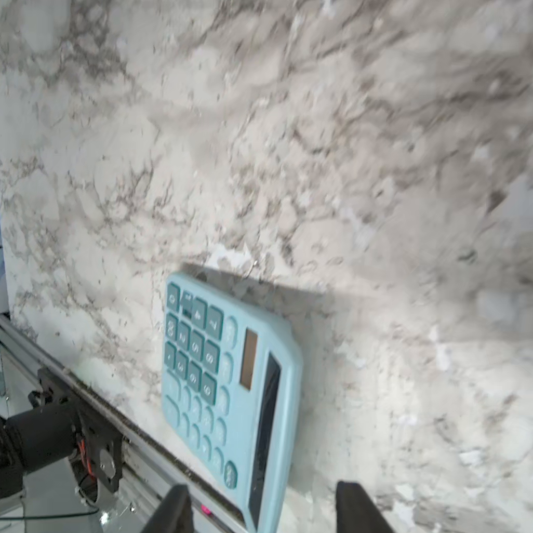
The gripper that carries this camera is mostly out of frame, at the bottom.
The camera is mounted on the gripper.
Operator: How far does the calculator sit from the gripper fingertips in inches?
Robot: Around 4.5 inches.
